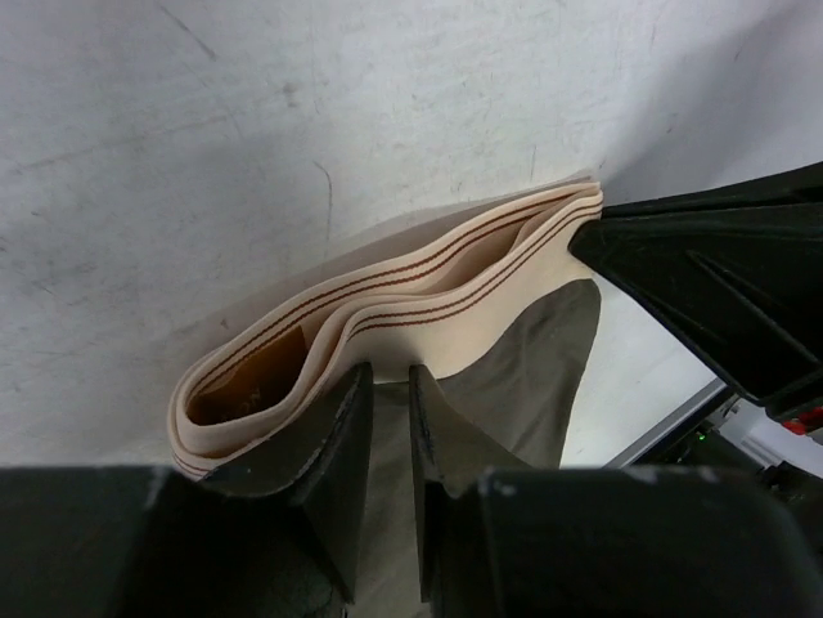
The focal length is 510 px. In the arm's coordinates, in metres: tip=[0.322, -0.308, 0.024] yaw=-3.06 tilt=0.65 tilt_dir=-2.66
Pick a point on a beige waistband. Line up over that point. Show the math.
Beige waistband: pixel (435, 305)
Spot straight below the gripper: (391, 373)
Error right in the image: about 0.013 m
Error up in the image: about 0.021 m
Image right, in the arm's axes = (cos(yaw), sin(yaw)) = (cos(-3.06), sin(-3.06)) = (-0.997, -0.082)
Image up, in the arm's axes = (-sin(yaw), cos(yaw)) = (0.082, -0.997)
Move = error right * image right + error up * image up = 0.013 * (-0.997, -0.082) + 0.021 * (0.082, -0.997) = (-0.011, -0.022) m
New position = tip + move = (0.322, -0.308) + (-0.011, -0.022) = (0.311, -0.330) m
Length of the move = sqrt((-0.011)^2 + (-0.022)^2) = 0.025 m
Lined up already (within 0.02 m)? 0.025 >= 0.02, so no
